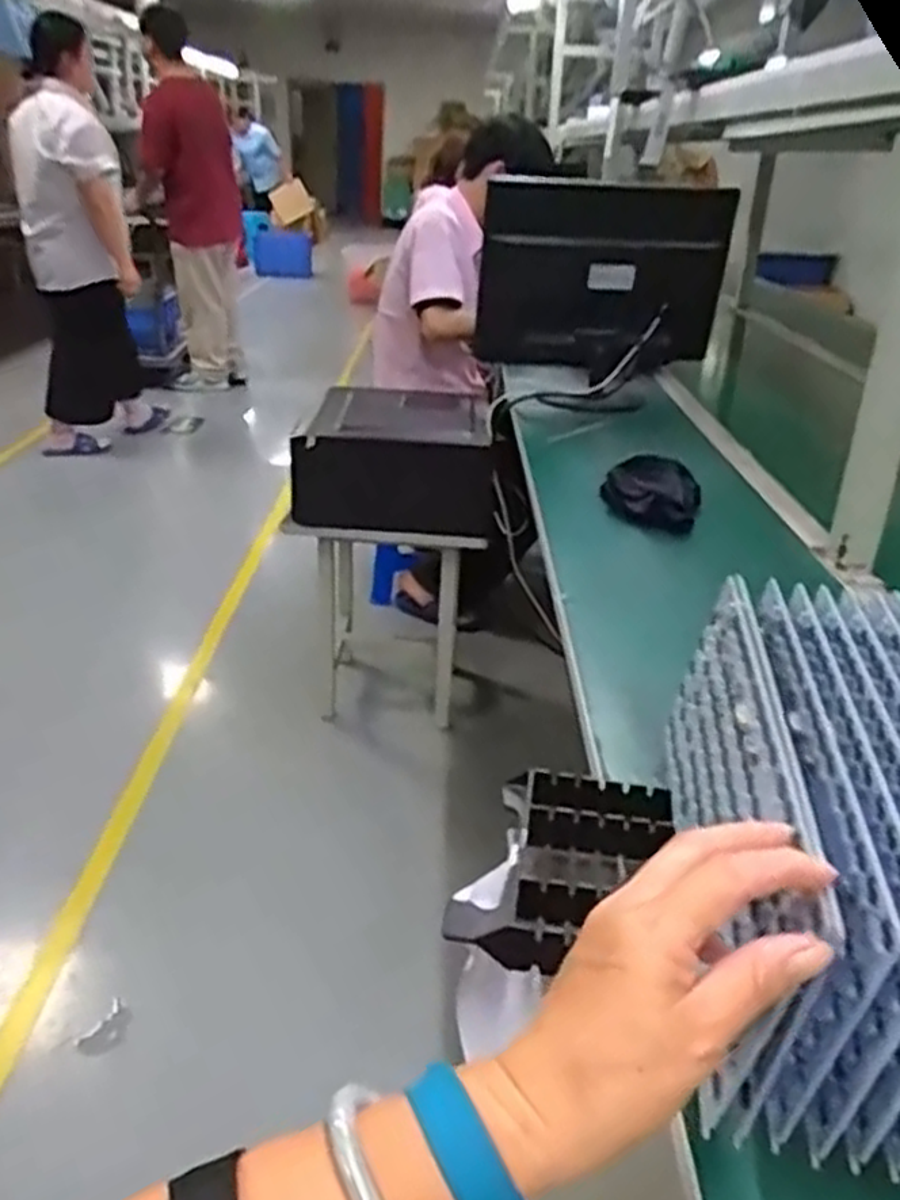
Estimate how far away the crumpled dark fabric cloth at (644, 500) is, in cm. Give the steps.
Endpoints: (599, 495), (701, 495)
Actual size ≈ 12.4 cm
Size in pixels = 701 − 599 = 102 px
Focal length ≈ 930 px
Distance from the camera = focal length × actual size ÷ size in pixels = 930 × 12.4 ÷ 102 = 113.1 cm
